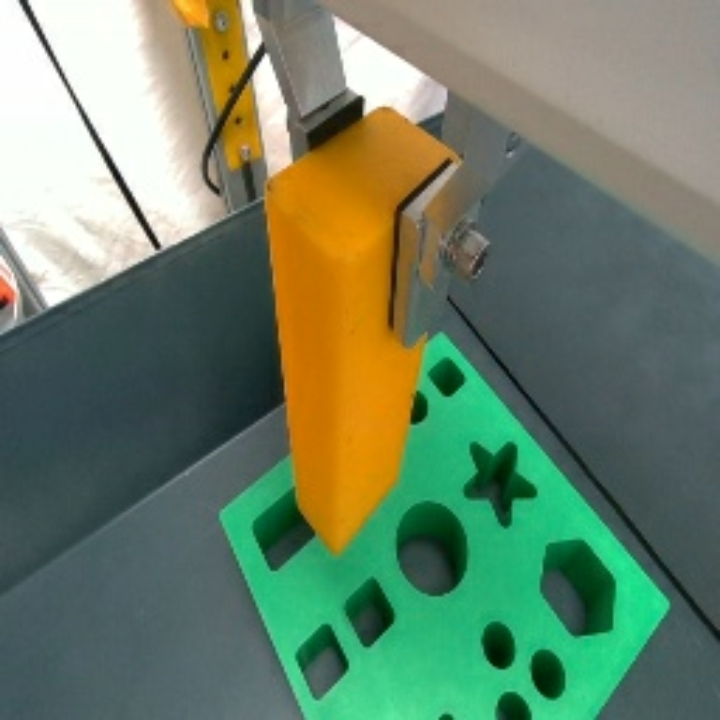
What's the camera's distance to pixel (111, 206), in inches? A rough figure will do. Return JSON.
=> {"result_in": 15}
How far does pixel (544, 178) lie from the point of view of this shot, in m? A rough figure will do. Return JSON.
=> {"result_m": 0.43}
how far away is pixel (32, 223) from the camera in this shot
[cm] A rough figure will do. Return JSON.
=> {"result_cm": 35}
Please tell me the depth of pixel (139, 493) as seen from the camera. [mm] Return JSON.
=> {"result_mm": 386}
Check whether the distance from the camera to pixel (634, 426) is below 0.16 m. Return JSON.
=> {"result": false}
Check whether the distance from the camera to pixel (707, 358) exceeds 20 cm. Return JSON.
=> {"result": true}
